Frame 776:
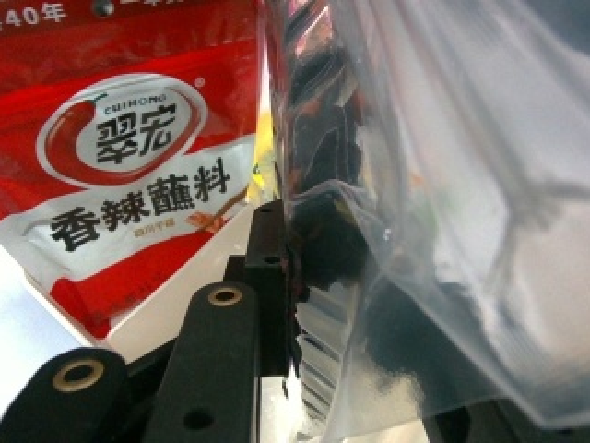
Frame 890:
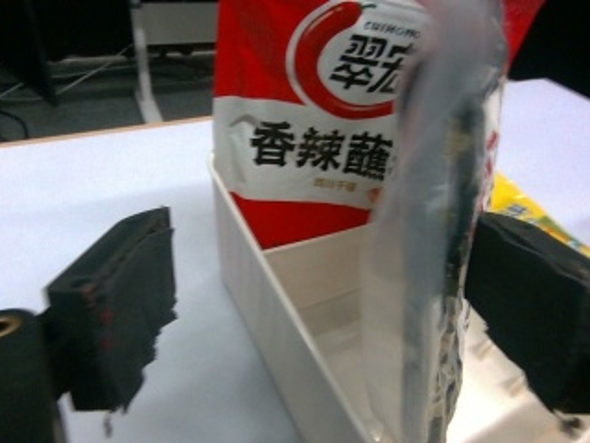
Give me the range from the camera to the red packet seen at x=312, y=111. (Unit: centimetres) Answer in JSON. {"result_cm": 21.1}
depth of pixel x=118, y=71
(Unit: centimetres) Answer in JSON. {"result_cm": 188.9}
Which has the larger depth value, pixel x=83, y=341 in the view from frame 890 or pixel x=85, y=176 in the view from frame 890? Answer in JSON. {"result": "pixel x=85, y=176 in the view from frame 890"}
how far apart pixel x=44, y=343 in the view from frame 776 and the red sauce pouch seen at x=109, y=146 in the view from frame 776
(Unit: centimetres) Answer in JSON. {"result_cm": 17.1}
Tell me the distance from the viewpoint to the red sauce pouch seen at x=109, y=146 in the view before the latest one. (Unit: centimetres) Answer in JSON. {"result_cm": 19.7}
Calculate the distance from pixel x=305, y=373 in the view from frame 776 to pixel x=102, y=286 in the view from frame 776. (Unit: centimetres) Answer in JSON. {"result_cm": 20.3}
